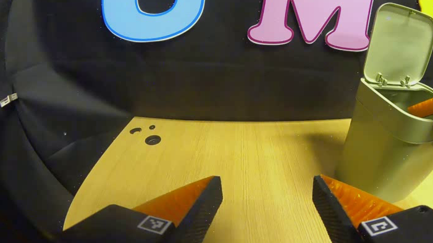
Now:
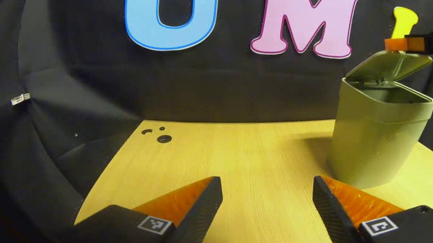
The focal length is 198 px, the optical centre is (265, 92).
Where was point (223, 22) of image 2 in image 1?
[215, 7]
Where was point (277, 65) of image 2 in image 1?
[281, 57]
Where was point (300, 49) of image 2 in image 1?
[309, 39]
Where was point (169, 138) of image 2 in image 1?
[158, 138]
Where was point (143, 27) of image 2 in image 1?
[122, 16]
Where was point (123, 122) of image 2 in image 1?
[111, 120]
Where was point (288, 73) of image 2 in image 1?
[294, 67]
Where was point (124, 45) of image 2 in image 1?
[106, 38]
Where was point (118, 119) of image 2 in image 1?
[106, 117]
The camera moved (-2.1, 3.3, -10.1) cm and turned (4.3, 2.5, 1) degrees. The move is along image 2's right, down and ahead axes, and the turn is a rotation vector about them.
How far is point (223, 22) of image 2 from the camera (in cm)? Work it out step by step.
Match in image 1: (215, 7)
Lens distortion: too large to triangulate
Depth by eye ≈ 52.5 cm
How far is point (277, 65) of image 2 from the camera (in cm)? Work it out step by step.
Match in image 1: (281, 57)
Lens distortion: too large to triangulate
Depth by eye ≈ 62.6 cm
